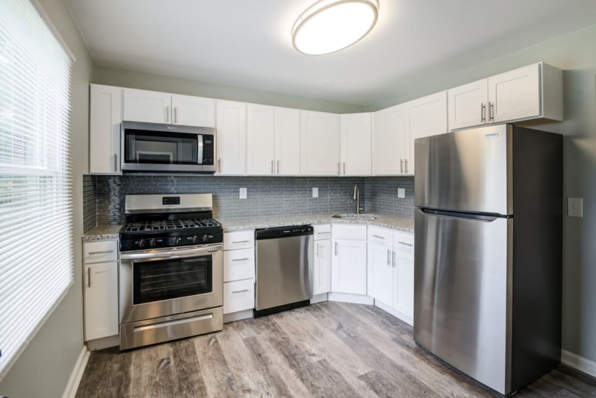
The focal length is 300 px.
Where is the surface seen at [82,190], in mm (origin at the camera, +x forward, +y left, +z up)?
(2326, 1665, 69)

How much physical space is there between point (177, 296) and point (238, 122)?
1771 mm

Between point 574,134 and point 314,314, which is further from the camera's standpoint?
point 314,314

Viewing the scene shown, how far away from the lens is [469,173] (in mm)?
1960

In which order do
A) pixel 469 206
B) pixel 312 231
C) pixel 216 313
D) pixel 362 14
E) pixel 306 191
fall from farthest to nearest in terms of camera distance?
pixel 306 191 > pixel 312 231 > pixel 216 313 > pixel 469 206 > pixel 362 14

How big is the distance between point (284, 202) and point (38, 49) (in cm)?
266

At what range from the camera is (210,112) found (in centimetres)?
299

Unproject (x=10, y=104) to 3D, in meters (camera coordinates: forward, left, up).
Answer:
(1.20, 1.14, 0.37)

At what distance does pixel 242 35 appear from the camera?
7.32 ft

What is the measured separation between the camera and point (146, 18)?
2.02 m

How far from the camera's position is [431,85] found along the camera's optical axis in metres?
3.25

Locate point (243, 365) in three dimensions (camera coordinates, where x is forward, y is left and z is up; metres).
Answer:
(2.19, 0.40, -1.21)

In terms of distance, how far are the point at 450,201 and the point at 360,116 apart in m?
1.86

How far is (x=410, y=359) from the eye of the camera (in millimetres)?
2256

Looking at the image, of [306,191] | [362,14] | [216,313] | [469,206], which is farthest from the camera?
[306,191]

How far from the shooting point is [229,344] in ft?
8.13

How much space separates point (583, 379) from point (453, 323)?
0.91 metres

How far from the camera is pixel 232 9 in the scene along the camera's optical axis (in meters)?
1.90

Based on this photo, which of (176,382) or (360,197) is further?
(360,197)

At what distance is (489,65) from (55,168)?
341 centimetres

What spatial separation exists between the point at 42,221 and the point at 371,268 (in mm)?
2710

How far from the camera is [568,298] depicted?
219cm

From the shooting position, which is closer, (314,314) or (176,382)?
(176,382)
